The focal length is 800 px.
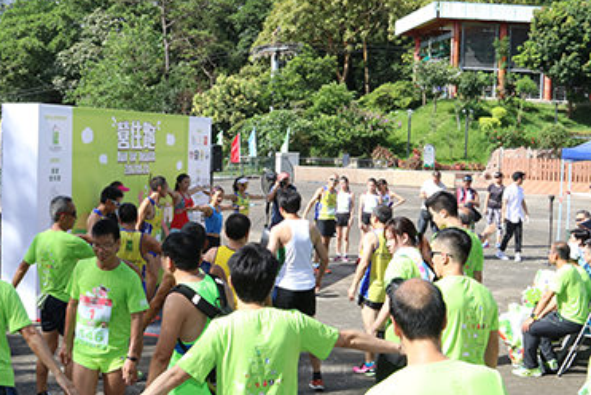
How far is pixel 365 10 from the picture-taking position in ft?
181

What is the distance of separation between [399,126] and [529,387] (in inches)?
1653

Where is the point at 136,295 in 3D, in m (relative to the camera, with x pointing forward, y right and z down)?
(5.28, -1.06, 0.65)

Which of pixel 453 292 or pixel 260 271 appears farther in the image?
pixel 453 292

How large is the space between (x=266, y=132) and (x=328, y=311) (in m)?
35.8

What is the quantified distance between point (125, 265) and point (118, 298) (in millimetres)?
265

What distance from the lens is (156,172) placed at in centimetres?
1297

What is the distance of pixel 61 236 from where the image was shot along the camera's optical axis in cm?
647

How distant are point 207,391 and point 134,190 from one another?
26.2 ft

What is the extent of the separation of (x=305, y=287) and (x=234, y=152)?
24.3 meters

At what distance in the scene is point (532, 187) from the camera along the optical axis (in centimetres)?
4190

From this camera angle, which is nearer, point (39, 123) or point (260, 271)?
point (260, 271)

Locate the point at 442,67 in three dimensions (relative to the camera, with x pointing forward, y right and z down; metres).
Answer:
(49.41, 8.60, -7.72)

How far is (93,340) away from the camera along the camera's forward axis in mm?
5228

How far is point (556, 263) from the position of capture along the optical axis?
858 centimetres

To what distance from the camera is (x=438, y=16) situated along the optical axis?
49587mm

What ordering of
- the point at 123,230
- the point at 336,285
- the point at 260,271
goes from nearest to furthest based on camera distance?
the point at 260,271 → the point at 123,230 → the point at 336,285

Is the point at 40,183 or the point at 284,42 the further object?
the point at 284,42

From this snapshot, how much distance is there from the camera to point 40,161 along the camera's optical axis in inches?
371

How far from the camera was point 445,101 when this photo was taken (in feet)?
167

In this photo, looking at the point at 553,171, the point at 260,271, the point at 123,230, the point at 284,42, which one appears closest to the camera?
the point at 260,271

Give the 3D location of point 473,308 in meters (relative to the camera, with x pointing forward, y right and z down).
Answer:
(4.81, 1.02, 0.64)

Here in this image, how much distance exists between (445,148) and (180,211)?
123ft
